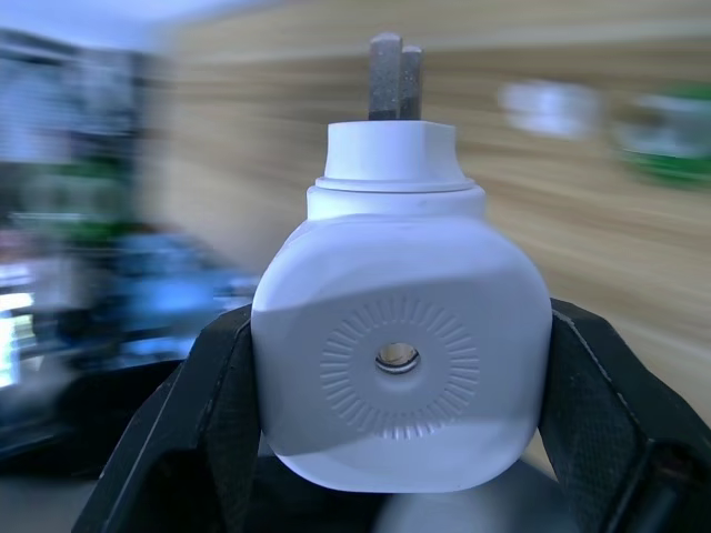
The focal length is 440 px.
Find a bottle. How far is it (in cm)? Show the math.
Location: (401, 315)
Opposite edges: (401, 120), (401, 492)
Apparent size = 492 - 120 = 372 px
Actual size ≈ 7.2 cm
Depth = focal length * actual size / apparent size = 440 * 7.2 / 372 = 8.5 cm
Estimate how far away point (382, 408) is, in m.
0.083
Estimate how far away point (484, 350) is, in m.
0.079
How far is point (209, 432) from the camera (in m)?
0.059
